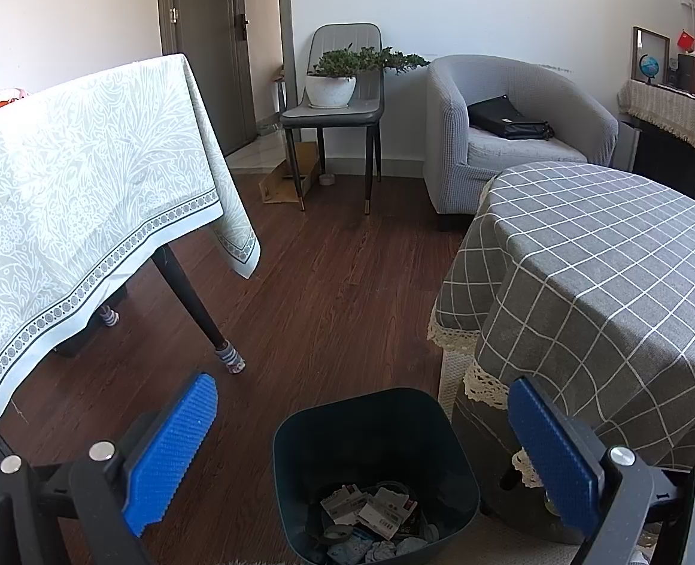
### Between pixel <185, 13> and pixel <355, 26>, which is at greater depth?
pixel <185, 13>

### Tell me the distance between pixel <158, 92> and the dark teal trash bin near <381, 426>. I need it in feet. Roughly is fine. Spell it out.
two feet

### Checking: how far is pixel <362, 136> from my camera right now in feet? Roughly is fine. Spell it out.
six feet

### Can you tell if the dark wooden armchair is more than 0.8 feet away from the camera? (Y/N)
not visible

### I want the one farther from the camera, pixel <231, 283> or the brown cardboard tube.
no brown cardboard tube in view

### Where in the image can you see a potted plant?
<333, 84>

